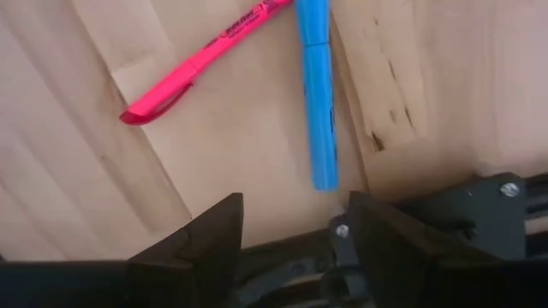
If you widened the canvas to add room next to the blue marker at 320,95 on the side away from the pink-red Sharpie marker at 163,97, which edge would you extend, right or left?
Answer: right
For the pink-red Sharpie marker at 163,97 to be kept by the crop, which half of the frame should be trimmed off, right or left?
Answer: right
